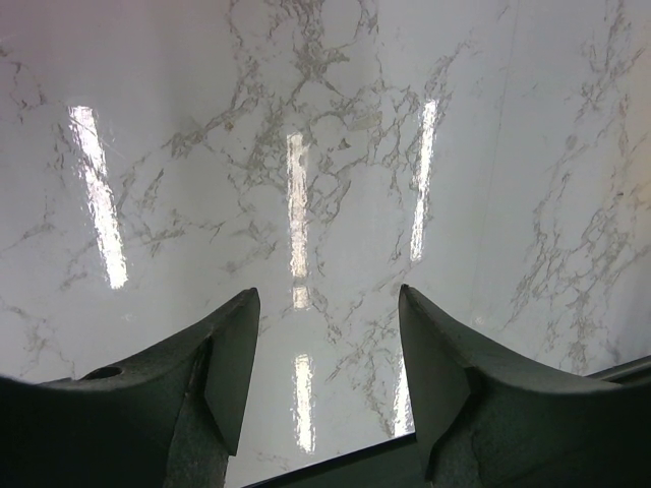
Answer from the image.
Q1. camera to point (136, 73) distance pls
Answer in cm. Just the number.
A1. 20.7

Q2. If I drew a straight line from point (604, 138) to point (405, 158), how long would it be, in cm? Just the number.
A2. 20.2

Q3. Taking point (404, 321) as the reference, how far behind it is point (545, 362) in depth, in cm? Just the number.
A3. 30.2

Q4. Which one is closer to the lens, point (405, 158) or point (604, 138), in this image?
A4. point (405, 158)

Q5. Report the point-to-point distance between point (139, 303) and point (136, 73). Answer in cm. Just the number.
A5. 13.5

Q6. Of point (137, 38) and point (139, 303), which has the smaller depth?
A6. point (137, 38)

